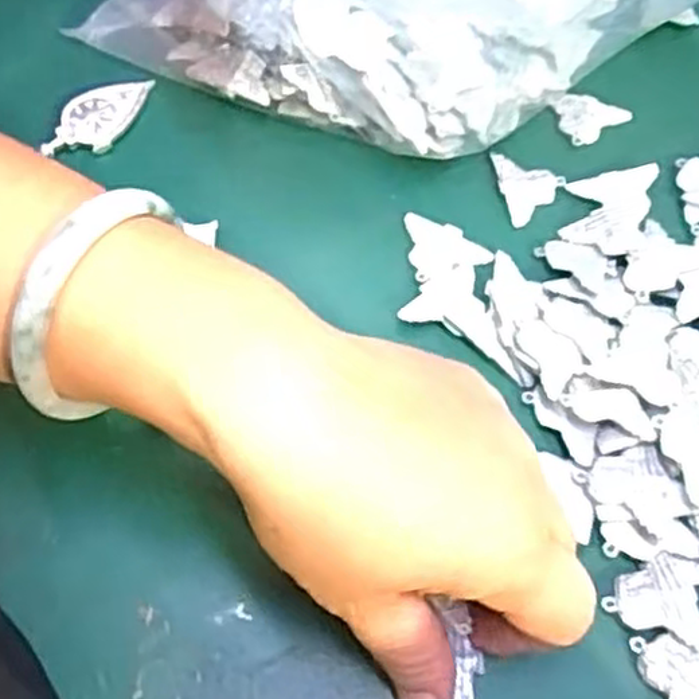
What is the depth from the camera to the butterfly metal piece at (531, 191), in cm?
36.0
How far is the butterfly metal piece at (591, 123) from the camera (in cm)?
38.1
